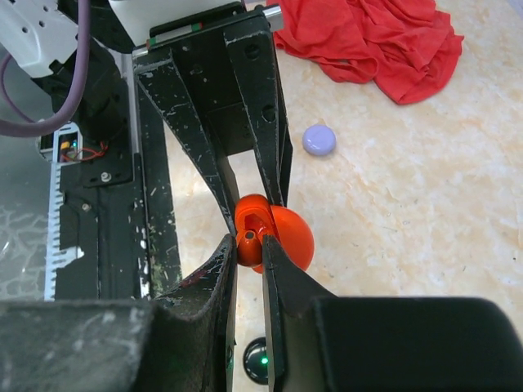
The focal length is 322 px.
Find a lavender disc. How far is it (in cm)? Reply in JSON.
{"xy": [319, 141], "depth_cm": 47.2}
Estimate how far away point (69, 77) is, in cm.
35.8
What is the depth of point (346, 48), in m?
0.544
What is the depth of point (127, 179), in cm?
45.8
